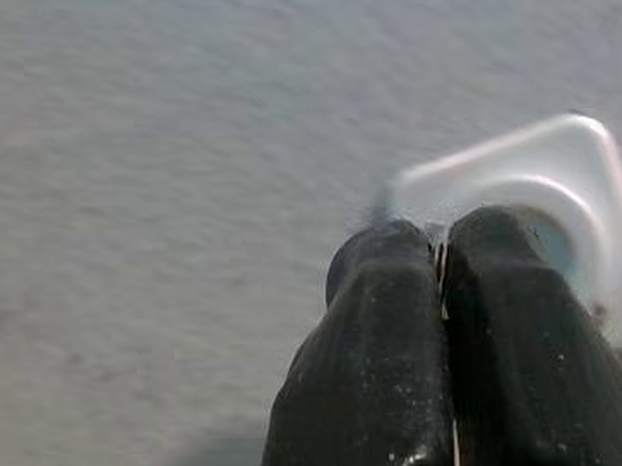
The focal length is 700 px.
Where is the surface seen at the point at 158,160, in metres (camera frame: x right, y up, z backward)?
(-0.035, 0.017, -0.161)

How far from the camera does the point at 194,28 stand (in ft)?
0.504

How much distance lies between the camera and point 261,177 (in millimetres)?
151

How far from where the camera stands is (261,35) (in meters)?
0.147

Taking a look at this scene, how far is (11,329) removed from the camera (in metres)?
0.183

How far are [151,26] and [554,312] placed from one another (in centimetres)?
12.2

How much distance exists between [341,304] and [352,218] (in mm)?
68

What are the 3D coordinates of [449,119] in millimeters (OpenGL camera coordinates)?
(27, 22, -131)

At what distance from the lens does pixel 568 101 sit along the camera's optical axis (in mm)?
121

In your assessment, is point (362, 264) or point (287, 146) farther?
point (287, 146)

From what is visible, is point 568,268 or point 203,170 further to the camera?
point 203,170

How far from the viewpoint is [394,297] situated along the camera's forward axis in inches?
2.89

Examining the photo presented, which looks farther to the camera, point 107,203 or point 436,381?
point 107,203

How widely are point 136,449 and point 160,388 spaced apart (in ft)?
0.056

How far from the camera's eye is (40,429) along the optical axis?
0.182 m

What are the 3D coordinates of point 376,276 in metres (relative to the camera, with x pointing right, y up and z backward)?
(0.007, -0.005, -0.078)

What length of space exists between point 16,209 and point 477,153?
118 mm

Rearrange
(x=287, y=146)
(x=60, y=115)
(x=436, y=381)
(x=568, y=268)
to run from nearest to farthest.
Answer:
(x=436, y=381)
(x=568, y=268)
(x=287, y=146)
(x=60, y=115)

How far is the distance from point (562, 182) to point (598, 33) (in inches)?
1.11

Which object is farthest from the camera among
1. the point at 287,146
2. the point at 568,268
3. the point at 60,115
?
the point at 60,115

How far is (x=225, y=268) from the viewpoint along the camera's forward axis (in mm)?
157

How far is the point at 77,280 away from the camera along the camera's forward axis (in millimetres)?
173
